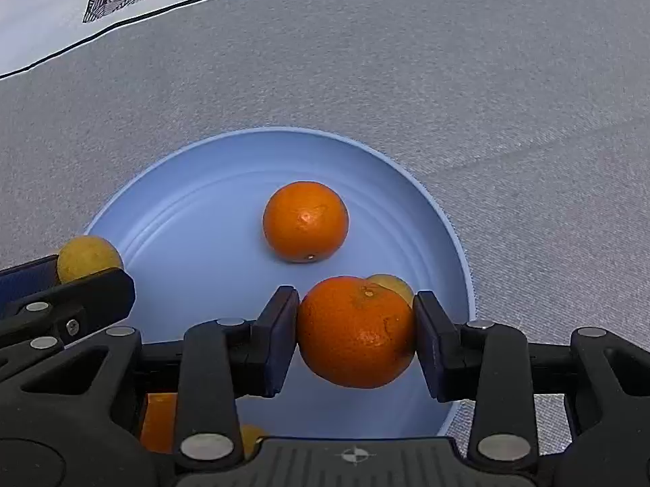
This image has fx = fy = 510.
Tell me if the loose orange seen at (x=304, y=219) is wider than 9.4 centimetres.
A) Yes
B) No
B
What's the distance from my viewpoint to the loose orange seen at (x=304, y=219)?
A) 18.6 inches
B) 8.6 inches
B
